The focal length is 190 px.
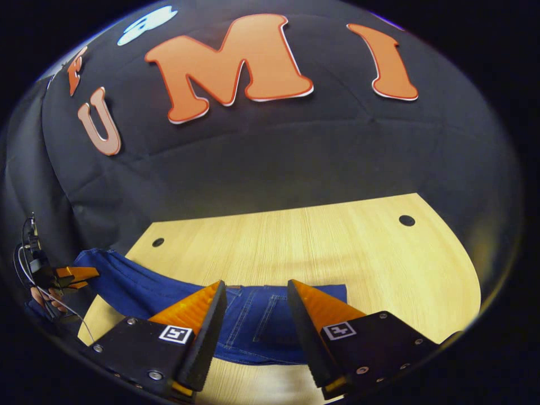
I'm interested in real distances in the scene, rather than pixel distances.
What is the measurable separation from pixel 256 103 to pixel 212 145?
18.0 cm

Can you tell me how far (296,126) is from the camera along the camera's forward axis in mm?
416

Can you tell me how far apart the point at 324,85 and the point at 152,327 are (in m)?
0.51

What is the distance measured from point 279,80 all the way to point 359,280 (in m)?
0.54

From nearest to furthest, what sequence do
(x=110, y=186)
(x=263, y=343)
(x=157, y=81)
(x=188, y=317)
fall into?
(x=188, y=317) < (x=263, y=343) < (x=157, y=81) < (x=110, y=186)

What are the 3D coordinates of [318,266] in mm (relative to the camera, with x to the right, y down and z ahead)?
(116, 166, 386)

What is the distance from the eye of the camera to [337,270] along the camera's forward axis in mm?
364

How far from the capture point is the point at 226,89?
349 millimetres

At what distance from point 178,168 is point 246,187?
23.5cm

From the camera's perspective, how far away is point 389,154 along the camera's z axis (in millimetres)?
444

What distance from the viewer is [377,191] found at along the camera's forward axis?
1.799 ft

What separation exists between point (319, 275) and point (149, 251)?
585mm

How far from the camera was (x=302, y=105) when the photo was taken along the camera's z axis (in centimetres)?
37.5

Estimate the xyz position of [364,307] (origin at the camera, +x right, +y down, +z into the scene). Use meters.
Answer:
(0.194, 0.229, 0.263)

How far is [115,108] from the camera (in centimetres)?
34.6

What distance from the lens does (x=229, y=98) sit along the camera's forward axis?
1.202 ft

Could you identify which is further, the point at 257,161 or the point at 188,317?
the point at 257,161

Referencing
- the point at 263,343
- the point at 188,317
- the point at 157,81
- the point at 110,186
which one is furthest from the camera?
the point at 110,186

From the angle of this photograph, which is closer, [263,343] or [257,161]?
[263,343]

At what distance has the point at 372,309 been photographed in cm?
25.3

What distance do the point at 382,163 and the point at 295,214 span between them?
0.34m

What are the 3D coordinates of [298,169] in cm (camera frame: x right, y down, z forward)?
(8.4, -10.6, 50.6)

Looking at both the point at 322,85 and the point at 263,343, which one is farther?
the point at 322,85
